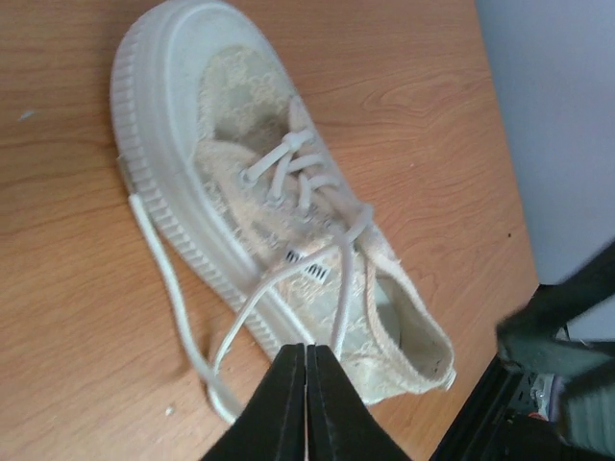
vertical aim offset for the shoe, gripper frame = 3 centimeters up
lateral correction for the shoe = 4 centimeters left
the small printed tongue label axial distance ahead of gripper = 9 centimeters
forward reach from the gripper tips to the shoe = 10 centimeters
